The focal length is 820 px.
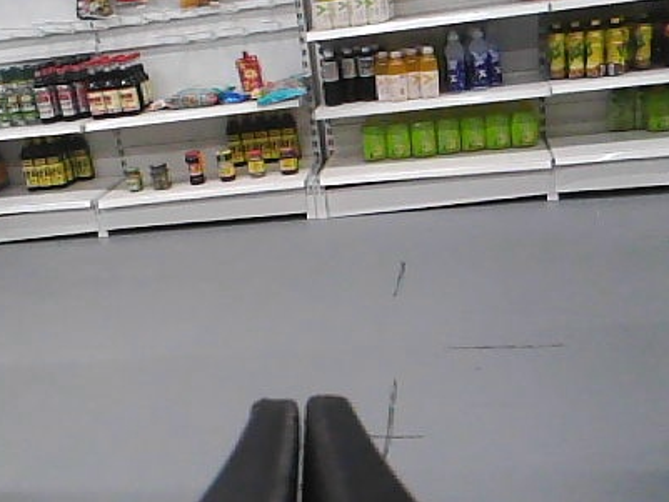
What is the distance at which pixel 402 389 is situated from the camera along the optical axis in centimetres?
209.7

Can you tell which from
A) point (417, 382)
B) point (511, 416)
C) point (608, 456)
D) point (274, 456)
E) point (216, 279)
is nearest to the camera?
point (274, 456)

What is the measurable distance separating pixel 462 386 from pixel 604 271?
0.808 m

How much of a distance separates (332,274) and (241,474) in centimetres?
277.3

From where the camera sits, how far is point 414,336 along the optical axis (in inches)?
93.17

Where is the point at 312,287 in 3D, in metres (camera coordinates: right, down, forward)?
(-0.075, 0.125, 2.797)

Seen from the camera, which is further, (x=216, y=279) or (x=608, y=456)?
(x=216, y=279)

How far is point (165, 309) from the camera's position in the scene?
9.085 ft

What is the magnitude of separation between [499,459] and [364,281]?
1078 millimetres

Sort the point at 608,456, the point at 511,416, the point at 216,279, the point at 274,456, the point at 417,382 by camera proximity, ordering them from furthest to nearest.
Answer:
the point at 216,279
the point at 417,382
the point at 511,416
the point at 608,456
the point at 274,456

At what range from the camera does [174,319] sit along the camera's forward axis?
2.691m

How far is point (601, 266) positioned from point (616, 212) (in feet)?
1.661

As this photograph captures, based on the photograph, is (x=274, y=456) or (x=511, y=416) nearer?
(x=274, y=456)

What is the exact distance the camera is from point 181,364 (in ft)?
7.826

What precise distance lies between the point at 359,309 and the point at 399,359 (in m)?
0.353

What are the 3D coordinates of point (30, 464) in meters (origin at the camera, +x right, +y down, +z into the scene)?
(-0.744, 0.524, 2.003)

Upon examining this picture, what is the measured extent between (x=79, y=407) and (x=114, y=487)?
441 mm

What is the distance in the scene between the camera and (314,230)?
3312 mm

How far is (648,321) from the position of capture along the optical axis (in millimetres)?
2306

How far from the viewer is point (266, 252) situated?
3.157 m

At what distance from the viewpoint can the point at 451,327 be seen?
2.391m

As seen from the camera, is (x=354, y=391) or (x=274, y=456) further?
(x=354, y=391)

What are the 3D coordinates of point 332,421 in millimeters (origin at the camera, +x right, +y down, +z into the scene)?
(0, 25, 119)
